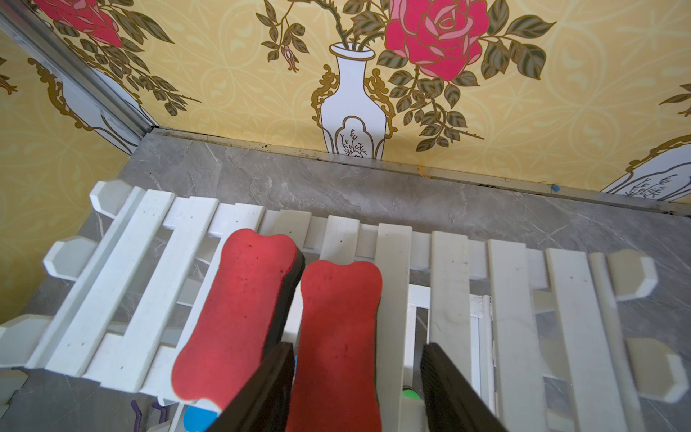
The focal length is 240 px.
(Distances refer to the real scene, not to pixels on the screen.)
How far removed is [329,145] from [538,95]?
0.365 metres

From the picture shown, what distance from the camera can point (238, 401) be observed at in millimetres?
67

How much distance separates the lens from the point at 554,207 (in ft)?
1.474

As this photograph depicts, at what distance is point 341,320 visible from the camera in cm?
10.3

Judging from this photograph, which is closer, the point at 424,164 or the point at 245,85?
the point at 245,85

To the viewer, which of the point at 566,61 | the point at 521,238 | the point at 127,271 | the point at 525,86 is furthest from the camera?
the point at 521,238

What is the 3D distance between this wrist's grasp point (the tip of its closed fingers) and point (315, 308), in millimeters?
24

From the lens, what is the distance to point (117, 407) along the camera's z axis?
0.353 m

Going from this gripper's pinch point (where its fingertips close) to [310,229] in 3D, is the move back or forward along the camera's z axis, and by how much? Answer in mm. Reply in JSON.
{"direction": "forward", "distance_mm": 53}

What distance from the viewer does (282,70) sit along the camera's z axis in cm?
40.0

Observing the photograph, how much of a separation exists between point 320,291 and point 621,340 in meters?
0.140

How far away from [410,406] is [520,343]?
59 mm

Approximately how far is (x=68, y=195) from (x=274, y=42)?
1.733 ft

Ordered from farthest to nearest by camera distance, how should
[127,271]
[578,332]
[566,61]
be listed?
1. [566,61]
2. [127,271]
3. [578,332]

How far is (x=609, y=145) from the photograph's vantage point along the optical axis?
388 mm

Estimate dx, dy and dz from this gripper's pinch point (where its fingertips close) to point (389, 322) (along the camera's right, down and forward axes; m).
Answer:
(0.018, -0.002, 0.025)

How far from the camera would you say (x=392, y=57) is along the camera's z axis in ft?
1.140

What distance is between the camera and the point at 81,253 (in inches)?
5.48

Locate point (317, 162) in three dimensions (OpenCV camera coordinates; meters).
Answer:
(-0.074, -0.112, 0.524)

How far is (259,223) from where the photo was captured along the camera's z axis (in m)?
0.151

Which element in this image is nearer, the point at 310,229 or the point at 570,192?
the point at 310,229

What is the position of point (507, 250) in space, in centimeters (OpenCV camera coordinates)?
(8.5, 1.7, 13.3)

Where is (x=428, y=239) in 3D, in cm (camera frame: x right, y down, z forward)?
(4.4, 1.2, 14.1)

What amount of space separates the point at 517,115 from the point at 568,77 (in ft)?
0.228

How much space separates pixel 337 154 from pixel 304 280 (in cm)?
45.9

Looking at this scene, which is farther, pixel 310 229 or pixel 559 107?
pixel 559 107

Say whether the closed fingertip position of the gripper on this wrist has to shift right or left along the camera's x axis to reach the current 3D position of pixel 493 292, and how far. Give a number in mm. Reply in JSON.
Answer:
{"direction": "right", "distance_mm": 72}
